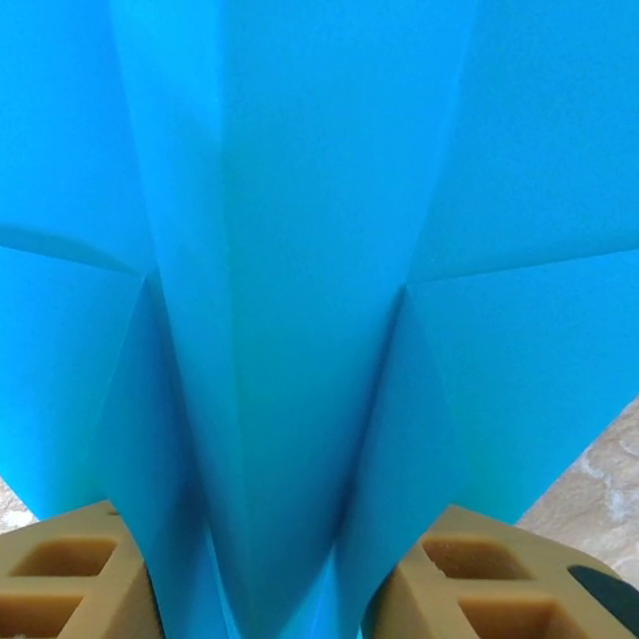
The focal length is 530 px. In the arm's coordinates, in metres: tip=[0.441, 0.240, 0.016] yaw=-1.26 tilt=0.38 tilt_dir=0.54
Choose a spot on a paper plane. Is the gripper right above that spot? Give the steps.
Paper plane: at (284, 266)
Where the gripper would land: (270, 505)
Gap right in the picture ≈ 0.004 m
Gap up in the picture ≈ 0.043 m
Picture right, in the arm's axes = (cos(yaw), sin(yaw)) = (cos(-1.26), sin(-1.26)) = (0.306, -0.952)
Picture up, in the arm's axes = (-sin(yaw), cos(yaw)) = (0.952, 0.306)
Move = gap right × picture right + gap up × picture up = 0.004 × (0.306, -0.952) + 0.043 × (0.952, 0.306) = (0.042, 0.009) m
Target = tip + move = (0.441, 0.240) + (0.042, 0.009) = (0.483, 0.249) m
Distance to move = √(0.042² + 0.009²) = 0.043 m
Lined up (within 0.02 m)? 0.043 ≥ 0.02, so no
